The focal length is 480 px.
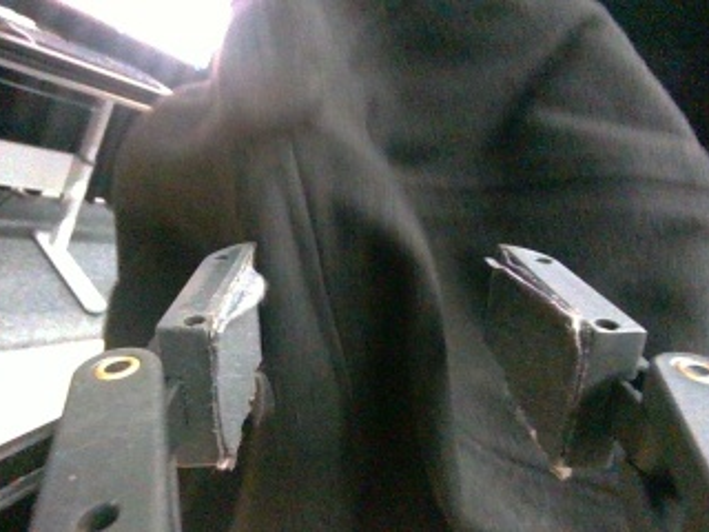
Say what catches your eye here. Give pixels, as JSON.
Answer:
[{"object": "hat", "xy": [439, 167]}]

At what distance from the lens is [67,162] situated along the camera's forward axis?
164.0cm

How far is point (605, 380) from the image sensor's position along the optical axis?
0.262 ft

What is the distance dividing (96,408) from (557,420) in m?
0.073

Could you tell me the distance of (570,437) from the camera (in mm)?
82

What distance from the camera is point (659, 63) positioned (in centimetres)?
121.4

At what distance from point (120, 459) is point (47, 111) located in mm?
1965

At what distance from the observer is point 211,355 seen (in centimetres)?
7.4

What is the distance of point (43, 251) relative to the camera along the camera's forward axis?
1.640 meters

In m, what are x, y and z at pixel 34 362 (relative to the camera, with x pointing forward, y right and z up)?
(1.166, -0.811, -0.245)

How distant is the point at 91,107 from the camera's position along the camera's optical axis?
1620mm

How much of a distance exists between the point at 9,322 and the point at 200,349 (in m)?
1.518

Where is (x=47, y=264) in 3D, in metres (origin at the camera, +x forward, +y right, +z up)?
(1.587, -1.055, 0.003)

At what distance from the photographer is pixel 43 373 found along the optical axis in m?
1.145
